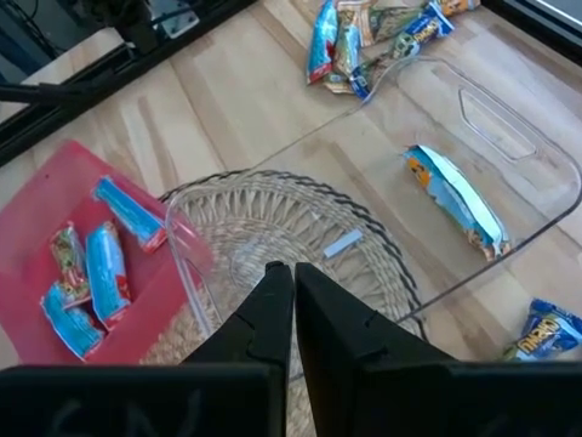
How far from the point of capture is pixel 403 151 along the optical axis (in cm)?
40.7

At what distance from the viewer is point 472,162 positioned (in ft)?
1.254

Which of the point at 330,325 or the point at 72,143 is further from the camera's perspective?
the point at 72,143

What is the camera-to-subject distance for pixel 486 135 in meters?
0.390

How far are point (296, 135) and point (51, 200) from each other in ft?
1.027

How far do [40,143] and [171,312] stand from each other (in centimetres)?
39.8

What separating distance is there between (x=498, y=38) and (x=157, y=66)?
45.4cm

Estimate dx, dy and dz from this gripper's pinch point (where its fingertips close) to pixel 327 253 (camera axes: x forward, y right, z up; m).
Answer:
(0.262, 0.031, -0.014)

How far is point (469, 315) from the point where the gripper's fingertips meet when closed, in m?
0.263

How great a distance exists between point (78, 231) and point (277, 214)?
0.259m

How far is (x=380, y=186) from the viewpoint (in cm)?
39.7

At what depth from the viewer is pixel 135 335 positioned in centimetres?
35.1

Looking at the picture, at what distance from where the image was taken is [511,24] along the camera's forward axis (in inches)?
17.28

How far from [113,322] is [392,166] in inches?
12.47

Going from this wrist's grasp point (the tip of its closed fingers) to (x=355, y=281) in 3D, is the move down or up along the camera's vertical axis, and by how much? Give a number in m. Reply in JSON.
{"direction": "down", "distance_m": 0.037}

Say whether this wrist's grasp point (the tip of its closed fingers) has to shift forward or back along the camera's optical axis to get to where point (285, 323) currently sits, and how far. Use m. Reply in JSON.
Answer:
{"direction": "back", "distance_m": 0.039}

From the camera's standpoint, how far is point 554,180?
354 millimetres

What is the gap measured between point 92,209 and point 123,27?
26.8 centimetres

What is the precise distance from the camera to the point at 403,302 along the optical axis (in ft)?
1.109

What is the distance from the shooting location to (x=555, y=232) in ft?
1.101

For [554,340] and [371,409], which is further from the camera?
[554,340]

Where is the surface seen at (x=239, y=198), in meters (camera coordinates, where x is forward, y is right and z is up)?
(0.429, -0.057, 0.022)

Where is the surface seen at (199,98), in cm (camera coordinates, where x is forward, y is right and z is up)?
(52.7, -12.5, 16.2)

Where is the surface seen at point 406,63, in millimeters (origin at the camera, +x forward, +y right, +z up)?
(451, 129, 173)

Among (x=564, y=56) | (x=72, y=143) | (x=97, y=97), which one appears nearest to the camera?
(x=564, y=56)

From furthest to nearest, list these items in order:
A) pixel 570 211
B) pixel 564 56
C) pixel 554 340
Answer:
pixel 564 56, pixel 570 211, pixel 554 340

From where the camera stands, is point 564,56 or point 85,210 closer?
point 564,56
